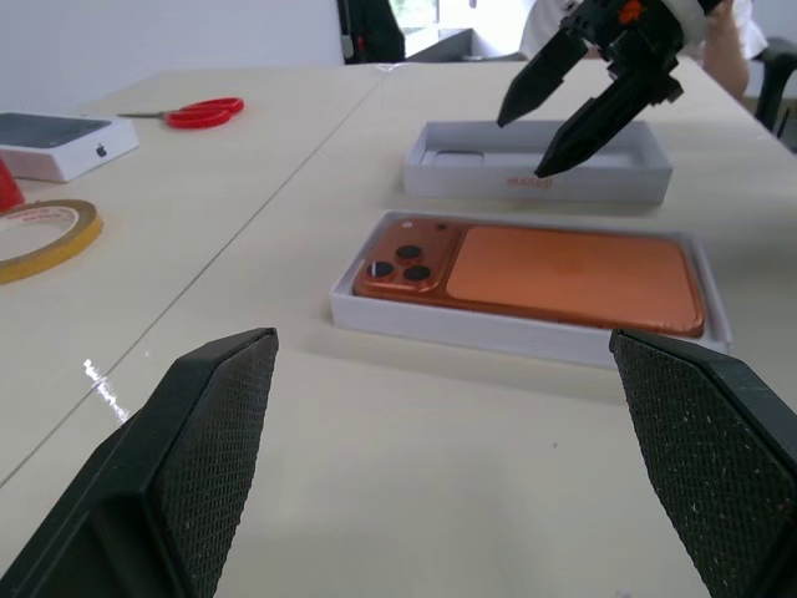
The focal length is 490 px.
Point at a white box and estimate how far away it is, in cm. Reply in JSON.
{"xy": [524, 336], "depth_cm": 22.1}
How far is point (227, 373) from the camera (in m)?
0.077
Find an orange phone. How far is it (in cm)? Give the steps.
Pixel: (570, 277)
Edge pixels: (368, 255), (697, 289)
Apparent size = √((697 − 368)² + (289 − 255)²) = 331 px
Physical size ≈ 16.0 cm
Depth = focal length × physical size / apparent size = 490 × 16.0 / 331 = 23.7 cm
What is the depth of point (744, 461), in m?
0.063
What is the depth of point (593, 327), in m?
0.216
